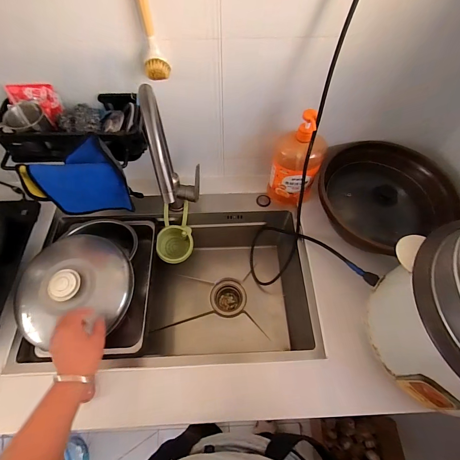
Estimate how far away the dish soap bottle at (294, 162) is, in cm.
67.5
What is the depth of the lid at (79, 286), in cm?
61.6
